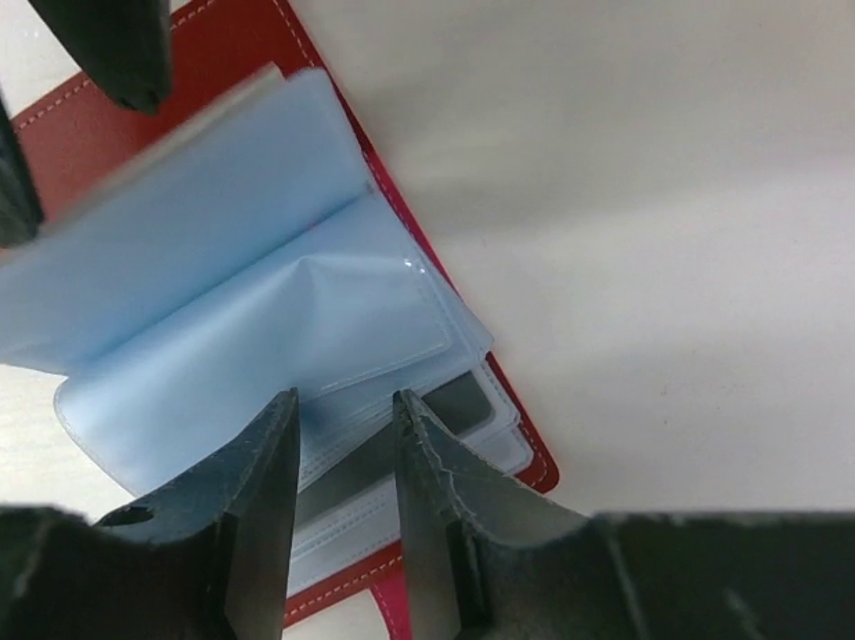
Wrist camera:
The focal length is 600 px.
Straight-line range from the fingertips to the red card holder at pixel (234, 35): 3.9 inches.
